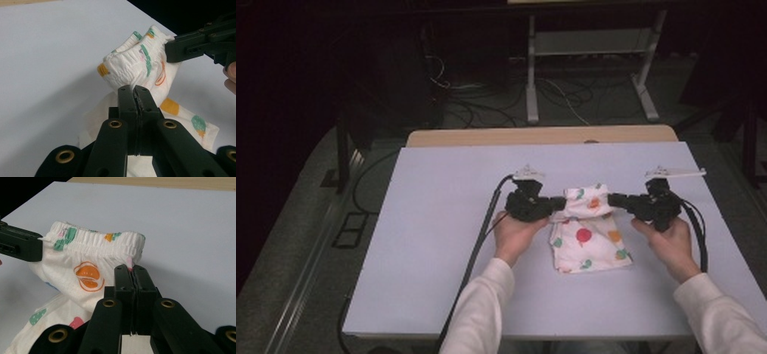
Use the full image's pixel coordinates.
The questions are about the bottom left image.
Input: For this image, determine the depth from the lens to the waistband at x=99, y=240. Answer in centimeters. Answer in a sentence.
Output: From the viewpoint of this photo, the waistband at x=99, y=240 is 13.5 cm away.
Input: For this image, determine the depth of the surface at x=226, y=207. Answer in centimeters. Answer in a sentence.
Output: From the viewpoint of this photo, the surface at x=226, y=207 is 23.8 cm away.
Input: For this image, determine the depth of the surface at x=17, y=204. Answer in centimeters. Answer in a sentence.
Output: From the viewpoint of this photo, the surface at x=17, y=204 is 57.6 cm away.
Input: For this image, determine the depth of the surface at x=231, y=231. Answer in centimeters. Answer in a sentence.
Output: From the viewpoint of this photo, the surface at x=231, y=231 is 20.8 cm away.
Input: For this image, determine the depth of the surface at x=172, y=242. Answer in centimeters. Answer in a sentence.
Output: From the viewpoint of this photo, the surface at x=172, y=242 is 22.4 cm away.
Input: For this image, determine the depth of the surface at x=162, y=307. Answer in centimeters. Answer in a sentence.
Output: From the viewpoint of this photo, the surface at x=162, y=307 is 6.8 cm away.
